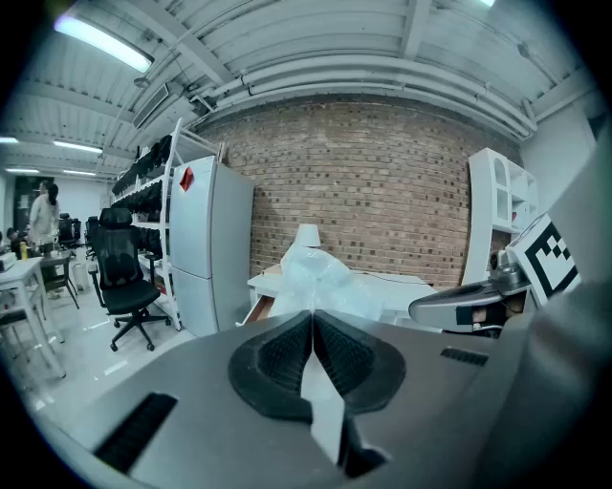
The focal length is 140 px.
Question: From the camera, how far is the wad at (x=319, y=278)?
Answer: Estimated at 0.119 m.

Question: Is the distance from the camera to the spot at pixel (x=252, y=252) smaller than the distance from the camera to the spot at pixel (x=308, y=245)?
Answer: No

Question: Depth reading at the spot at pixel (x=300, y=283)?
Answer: Its depth is about 0.119 m.

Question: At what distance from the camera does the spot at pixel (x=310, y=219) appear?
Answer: Around 1.288 m.

